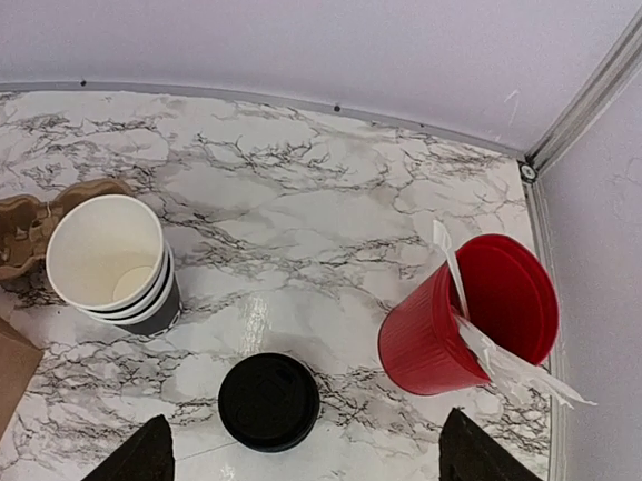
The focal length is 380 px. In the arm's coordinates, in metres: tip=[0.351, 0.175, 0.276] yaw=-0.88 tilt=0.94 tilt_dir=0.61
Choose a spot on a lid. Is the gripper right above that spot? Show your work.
Lid: at (269, 398)
Going straight down, the gripper lands at: (276, 433)
Gap right in the picture ≈ -0.006 m
Gap up in the picture ≈ 0.031 m
Picture right, in the arm's axes = (cos(yaw), sin(yaw)) = (cos(-0.88), sin(-0.88)) = (0.637, -0.771)
Picture up, in the arm's axes = (-sin(yaw), cos(yaw)) = (0.771, 0.637)
Move = gap right * picture right + gap up * picture up = -0.006 * (0.637, -0.771) + 0.031 * (0.771, 0.637) = (0.020, 0.024) m
Goal = tip + move = (0.351, 0.175) + (0.020, 0.024) = (0.371, 0.199) m
Length of the move = sqrt(0.020^2 + 0.024^2) = 0.031 m
Lined up (within 0.02 m)? 0.031 >= 0.02, so no
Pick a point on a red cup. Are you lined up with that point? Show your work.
Red cup: at (425, 357)
Going straight down, the gripper lands at: (276, 433)
Gap right in the picture ≈ 0.111 m
Gap up in the picture ≈ 0.053 m
Picture right, in the arm's axes = (cos(yaw), sin(yaw)) = (cos(-0.88), sin(-0.88)) = (0.637, -0.771)
Picture up, in the arm's axes = (-sin(yaw), cos(yaw)) = (0.771, 0.637)
Move = gap right * picture right + gap up * picture up = 0.111 * (0.637, -0.771) + 0.053 * (0.771, 0.637) = (0.112, -0.052) m
Goal = tip + move = (0.351, 0.175) + (0.112, -0.052) = (0.463, 0.123) m
Length of the move = sqrt(0.112^2 + (-0.052)^2) = 0.123 m
Lined up (within 0.02 m)? 0.123 >= 0.02, so no
